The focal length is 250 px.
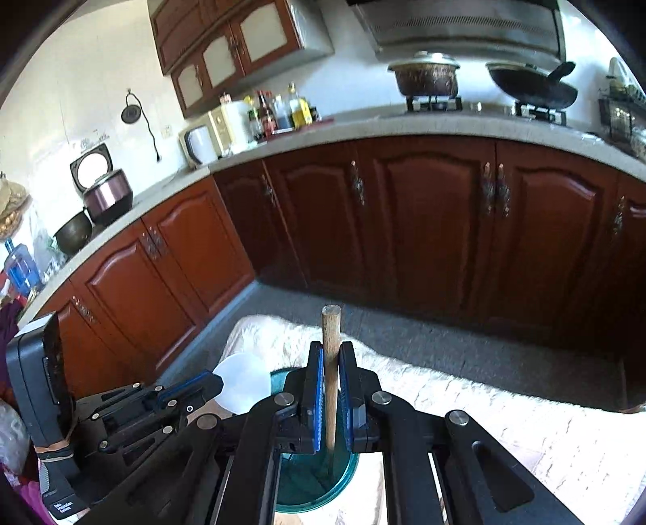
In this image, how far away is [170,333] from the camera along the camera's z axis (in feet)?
3.432

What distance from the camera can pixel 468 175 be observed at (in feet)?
1.730

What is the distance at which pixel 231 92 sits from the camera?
1087 millimetres

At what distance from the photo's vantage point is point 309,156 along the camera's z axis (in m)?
0.750

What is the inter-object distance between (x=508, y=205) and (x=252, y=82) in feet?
4.661

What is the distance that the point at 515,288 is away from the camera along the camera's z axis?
63.9cm

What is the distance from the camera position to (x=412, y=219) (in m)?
0.716

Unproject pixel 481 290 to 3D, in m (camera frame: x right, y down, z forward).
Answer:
(0.532, 0.011, 0.727)

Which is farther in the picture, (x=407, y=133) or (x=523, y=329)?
(x=523, y=329)

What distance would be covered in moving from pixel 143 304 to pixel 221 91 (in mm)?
1207

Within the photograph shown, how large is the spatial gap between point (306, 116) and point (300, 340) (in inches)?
42.12

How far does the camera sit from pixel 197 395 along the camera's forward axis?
15.1cm

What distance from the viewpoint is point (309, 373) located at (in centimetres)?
9.3

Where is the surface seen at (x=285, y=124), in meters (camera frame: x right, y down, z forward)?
(-0.191, -0.792, 1.014)

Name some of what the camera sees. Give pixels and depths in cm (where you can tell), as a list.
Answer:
- white spoon (242, 382)
- wooden stick (331, 364): 11.5 cm
- teal cup (315, 485): 15.2 cm

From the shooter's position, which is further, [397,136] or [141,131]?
[141,131]

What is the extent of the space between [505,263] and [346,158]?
0.587 metres
